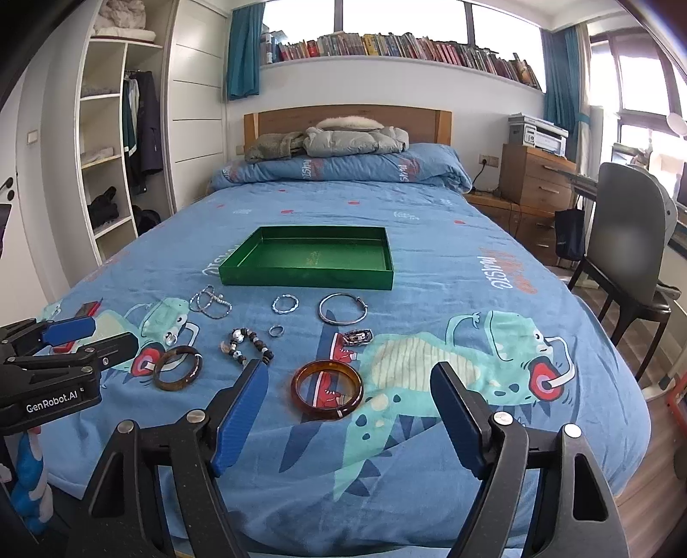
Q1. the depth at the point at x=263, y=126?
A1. 1.67 m

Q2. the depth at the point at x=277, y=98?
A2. 1.58 m

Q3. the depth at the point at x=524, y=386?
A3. 0.25 m

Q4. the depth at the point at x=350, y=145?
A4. 1.31 m

